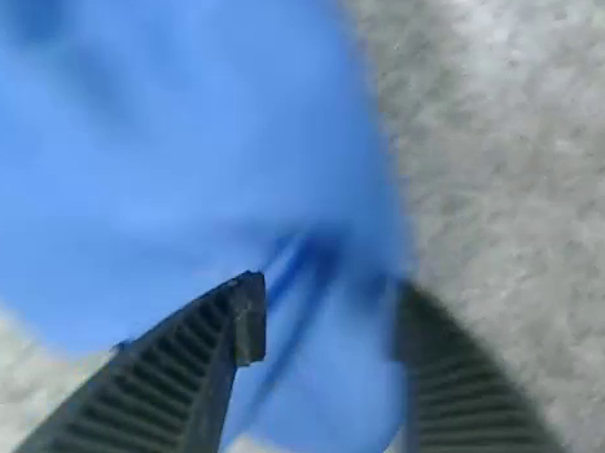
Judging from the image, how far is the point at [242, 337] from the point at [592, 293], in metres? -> 0.142 m.
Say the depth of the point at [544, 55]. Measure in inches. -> 7.1 in.
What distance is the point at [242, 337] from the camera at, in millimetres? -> 123 mm.
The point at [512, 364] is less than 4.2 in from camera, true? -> No.
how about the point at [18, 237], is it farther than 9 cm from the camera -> Yes.
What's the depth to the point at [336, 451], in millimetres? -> 198 mm.
